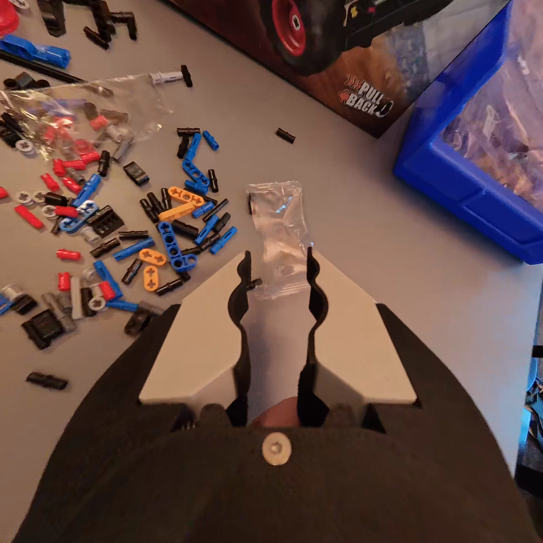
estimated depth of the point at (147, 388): 6.5 centimetres
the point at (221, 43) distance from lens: 21.8 centimetres
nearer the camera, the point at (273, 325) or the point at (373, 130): the point at (273, 325)
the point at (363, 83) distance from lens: 20.4 centimetres
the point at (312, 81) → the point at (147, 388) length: 25.6 centimetres
